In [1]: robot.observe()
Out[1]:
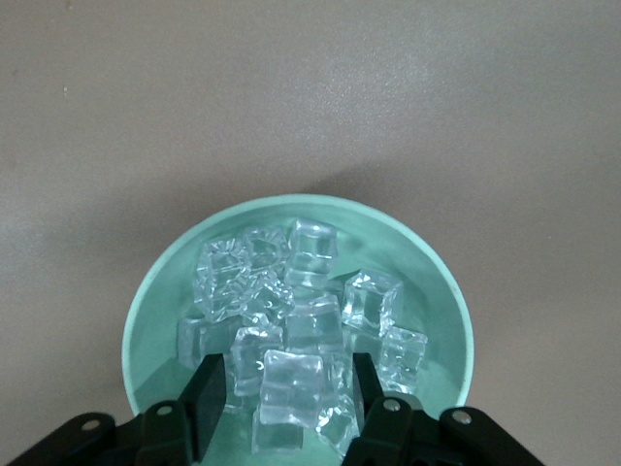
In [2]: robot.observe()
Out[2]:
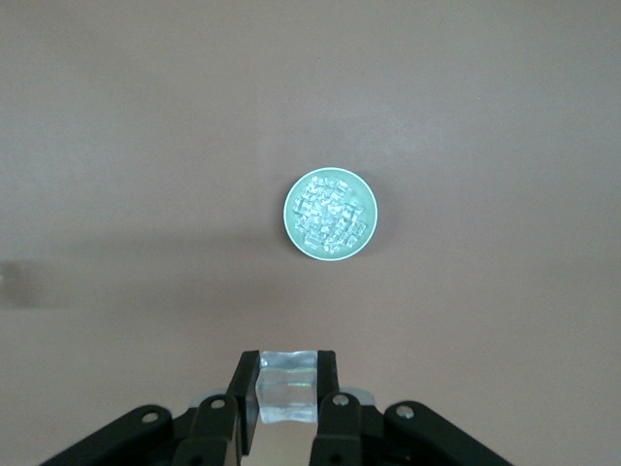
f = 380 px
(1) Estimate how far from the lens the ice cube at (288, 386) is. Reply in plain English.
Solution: The depth is 5.6 inches.
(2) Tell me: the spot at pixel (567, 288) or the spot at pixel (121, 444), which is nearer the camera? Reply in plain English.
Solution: That would be the spot at pixel (121, 444).
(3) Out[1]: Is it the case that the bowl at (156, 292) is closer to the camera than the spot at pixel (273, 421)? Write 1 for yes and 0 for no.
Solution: 1
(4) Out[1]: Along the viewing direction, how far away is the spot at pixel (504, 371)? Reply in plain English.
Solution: Approximately 8.3 inches.
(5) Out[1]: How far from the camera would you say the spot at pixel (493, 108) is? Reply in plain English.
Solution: The spot at pixel (493, 108) sits about 7.2 inches away.
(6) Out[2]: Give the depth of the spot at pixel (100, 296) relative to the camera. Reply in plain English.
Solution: 24.3 inches.
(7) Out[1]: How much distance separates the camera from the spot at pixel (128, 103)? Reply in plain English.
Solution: Roughly 6.9 inches.
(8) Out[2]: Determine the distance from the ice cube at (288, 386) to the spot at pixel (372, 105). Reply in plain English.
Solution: I get 20.0 inches.
